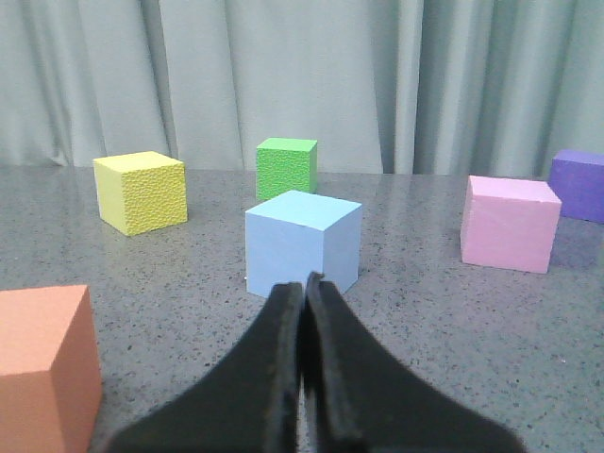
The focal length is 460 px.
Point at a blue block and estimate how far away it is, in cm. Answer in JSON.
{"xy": [300, 233], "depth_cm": 28.9}
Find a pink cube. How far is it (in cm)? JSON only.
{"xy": [511, 214], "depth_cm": 35.5}
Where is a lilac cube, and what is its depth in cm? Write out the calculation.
Pixel: (578, 170)
Opposite edges: (576, 151), (576, 217)
Size in pixels = 217 - 151 = 66 px
Physical size: about 7.3 cm
Distance from the camera = focal length * physical size / size in pixels = 460 * 7.3 / 66 = 50.9 cm
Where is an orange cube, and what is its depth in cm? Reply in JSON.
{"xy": [49, 354], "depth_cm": 16.2}
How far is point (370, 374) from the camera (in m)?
0.075
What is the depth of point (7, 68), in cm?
60.6
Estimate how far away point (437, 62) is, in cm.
62.3
